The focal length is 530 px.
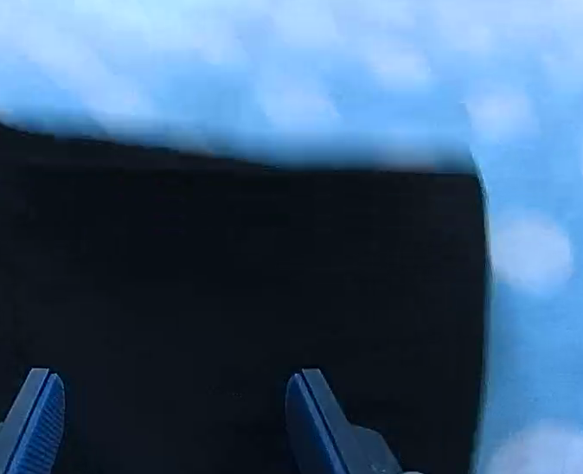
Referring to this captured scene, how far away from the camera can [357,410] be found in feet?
0.43

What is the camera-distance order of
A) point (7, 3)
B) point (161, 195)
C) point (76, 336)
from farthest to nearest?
point (7, 3) > point (161, 195) > point (76, 336)

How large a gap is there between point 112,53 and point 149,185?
0.14m

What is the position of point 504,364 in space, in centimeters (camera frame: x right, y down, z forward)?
(6.6, 3.7, 14.9)

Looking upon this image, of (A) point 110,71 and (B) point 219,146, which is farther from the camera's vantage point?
(A) point 110,71

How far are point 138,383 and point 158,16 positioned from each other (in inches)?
9.63

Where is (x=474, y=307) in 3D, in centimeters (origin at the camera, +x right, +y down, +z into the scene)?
(5.4, 2.0, 14.7)

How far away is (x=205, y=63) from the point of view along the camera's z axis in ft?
0.84

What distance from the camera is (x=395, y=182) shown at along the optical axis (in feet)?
0.56

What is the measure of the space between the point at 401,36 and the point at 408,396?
202 mm

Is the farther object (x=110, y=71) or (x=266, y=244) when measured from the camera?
(x=110, y=71)

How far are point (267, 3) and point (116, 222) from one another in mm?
195

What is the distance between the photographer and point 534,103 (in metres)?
0.22

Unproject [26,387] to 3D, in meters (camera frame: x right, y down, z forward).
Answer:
(-0.052, 0.031, 0.095)

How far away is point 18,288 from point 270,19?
20.6 centimetres

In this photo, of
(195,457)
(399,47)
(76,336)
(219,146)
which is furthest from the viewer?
(399,47)

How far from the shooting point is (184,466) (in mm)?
127

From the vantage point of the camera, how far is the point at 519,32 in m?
0.27

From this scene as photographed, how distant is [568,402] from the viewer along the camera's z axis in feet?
0.45

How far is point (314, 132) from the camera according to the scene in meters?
0.22

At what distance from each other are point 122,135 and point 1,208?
0.07 metres

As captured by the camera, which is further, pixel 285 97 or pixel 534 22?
pixel 534 22

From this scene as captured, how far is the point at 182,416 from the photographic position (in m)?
0.14
